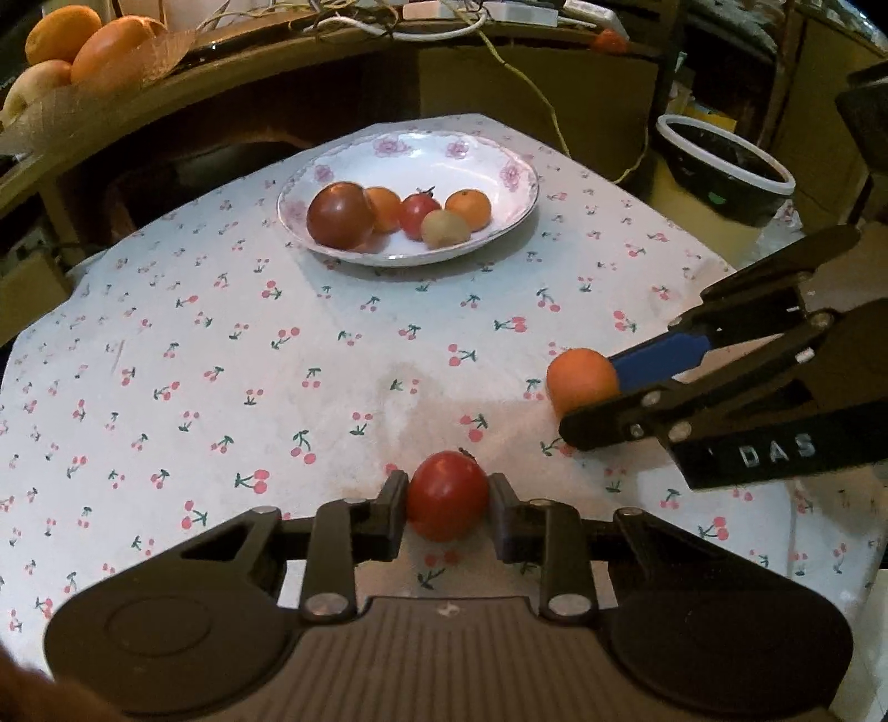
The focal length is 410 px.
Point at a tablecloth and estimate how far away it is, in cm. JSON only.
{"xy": [221, 361], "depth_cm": 20.8}
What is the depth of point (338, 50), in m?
0.283
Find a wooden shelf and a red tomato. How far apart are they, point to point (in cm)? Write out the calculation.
Wooden shelf: pixel (221, 66), depth ≈ 23.3 cm
Red tomato: pixel (447, 494), depth ≈ 14.0 cm
Offset across the image ≈ 36.4 cm
Depth offset = 23.3 - 14.0 = 9.3 cm
Straight-line distance = √(offset across the image² + depth offset²) = √(36.4² + 9.3²) = 37.6 cm
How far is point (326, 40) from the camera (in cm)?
26.9
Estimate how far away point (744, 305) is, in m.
0.124
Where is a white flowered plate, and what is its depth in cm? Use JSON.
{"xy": [499, 166], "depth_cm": 28.2}
